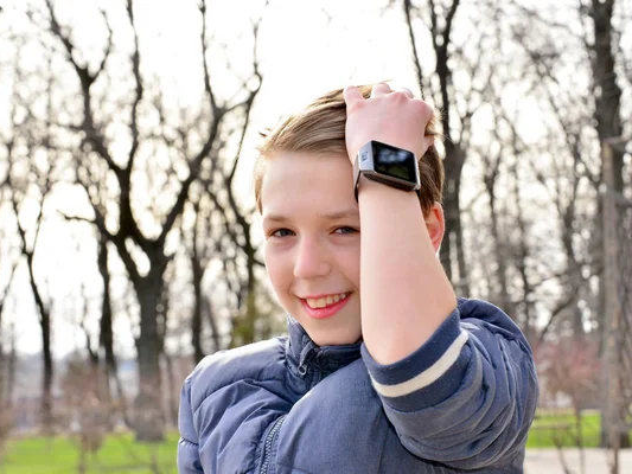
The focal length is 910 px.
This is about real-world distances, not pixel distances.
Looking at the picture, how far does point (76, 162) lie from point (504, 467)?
2076cm

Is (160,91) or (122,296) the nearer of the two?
(160,91)

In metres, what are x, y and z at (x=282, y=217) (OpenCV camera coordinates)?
(-0.05, -0.03, 1.28)

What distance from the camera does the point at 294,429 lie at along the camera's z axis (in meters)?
1.26

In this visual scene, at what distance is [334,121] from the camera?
1277mm

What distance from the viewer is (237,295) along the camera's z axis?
26327 mm

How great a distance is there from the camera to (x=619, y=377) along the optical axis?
7853 mm

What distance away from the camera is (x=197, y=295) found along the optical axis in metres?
24.7

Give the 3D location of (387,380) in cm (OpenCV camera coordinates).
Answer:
(8, 17, 105)

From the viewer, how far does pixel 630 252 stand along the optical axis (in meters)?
8.29

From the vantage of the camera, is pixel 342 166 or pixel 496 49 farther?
pixel 496 49

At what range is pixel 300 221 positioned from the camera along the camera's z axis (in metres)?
1.26

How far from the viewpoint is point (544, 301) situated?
2496 cm

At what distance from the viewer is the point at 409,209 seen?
1105mm

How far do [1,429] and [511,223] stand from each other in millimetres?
15158

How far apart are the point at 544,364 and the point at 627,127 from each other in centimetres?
978

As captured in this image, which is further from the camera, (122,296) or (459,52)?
(122,296)

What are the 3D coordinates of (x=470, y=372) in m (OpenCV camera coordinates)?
(0.18, 0.16, 1.06)

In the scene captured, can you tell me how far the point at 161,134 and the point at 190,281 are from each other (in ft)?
31.8

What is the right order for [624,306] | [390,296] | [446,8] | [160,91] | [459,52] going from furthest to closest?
[160,91], [459,52], [446,8], [624,306], [390,296]

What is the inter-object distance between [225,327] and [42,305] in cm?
1114

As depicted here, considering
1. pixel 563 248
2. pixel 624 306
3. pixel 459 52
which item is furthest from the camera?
pixel 563 248

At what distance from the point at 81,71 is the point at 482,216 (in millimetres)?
12473
